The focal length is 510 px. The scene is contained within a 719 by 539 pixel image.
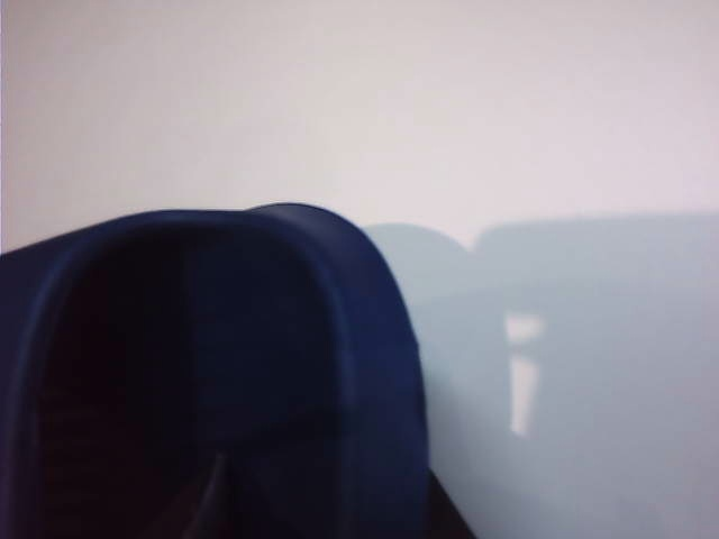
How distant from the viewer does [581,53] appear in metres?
0.14

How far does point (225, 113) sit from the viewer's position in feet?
0.74

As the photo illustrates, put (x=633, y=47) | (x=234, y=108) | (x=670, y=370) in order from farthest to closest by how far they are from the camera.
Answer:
(x=234, y=108), (x=633, y=47), (x=670, y=370)

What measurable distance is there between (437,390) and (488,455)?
0.069 feet

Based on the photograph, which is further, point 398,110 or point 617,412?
point 398,110

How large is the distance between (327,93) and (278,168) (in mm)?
34

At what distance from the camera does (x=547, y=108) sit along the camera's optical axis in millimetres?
145

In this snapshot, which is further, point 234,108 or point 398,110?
point 234,108

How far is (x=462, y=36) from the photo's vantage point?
16.8 cm

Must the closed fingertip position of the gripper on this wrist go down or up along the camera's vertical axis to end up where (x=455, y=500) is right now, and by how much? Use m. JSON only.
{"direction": "down", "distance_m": 0.022}

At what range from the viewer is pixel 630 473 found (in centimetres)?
11.2

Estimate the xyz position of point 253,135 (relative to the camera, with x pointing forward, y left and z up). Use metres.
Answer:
(0.213, 0.047, 0.055)

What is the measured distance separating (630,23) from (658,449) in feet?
0.36

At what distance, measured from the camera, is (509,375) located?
13.1 cm

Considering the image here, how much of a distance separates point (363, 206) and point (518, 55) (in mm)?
66

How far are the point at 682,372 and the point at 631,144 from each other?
5.7 centimetres

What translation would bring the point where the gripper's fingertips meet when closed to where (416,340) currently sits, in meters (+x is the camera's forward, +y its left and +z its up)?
(0.043, -0.023, 0.017)

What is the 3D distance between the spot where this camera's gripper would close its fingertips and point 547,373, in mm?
63

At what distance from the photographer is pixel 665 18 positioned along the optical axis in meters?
0.13

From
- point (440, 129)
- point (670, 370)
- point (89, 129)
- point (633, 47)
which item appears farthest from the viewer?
point (89, 129)

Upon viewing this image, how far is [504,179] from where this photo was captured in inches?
5.75

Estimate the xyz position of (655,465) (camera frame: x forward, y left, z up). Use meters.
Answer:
(0.110, -0.062, -0.042)

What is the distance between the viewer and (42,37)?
37.6cm

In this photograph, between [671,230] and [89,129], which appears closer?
[671,230]

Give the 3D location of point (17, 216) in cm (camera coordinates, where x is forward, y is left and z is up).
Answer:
(31.6, 21.5, 3.2)

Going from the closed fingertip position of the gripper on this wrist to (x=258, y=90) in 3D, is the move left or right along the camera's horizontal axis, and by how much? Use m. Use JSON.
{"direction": "left", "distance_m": 0.037}

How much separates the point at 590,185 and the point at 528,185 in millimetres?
16
